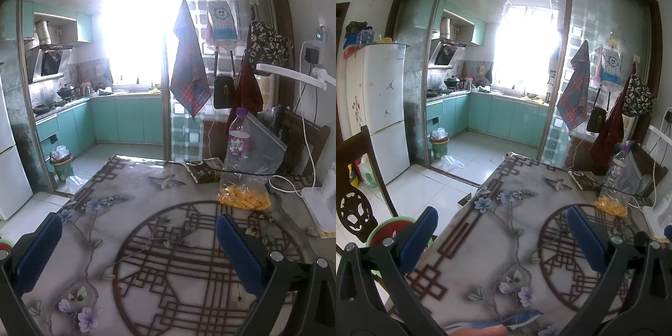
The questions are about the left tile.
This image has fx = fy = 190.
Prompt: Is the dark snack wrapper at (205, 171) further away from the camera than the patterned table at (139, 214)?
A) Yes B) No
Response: A

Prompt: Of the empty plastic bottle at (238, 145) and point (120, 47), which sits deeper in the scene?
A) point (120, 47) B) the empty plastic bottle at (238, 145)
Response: A

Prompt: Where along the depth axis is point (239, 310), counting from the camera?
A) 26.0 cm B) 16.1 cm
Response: A

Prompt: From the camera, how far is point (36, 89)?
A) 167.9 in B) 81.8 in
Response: B

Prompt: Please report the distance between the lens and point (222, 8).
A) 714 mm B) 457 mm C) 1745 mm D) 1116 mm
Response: A

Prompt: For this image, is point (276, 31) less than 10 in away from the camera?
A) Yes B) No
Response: B

